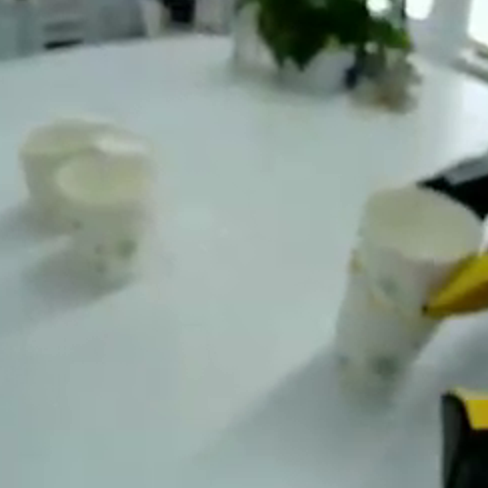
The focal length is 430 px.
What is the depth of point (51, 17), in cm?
257.0
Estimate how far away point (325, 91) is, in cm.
87.2
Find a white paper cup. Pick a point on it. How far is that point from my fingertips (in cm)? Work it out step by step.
Where the fingertips would meet: pixel (178, 382), depth ≈ 12.4 cm
White paper cup: pixel (103, 187), depth ≈ 30.2 cm
Forward = object depth − fingertip depth = 30.2 − 12.4 = 17.8 cm
Right of the fingertips ≈ -5.8 cm
Down from the fingertips ≈ -7.3 cm
Straight-line distance = √(forward² + right² + down²) = √(17.8² + (-5.8)² + (-7.3)²) = 20.1 cm
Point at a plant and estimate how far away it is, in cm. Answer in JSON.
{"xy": [309, 13], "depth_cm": 74.3}
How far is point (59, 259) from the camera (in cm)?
35.1
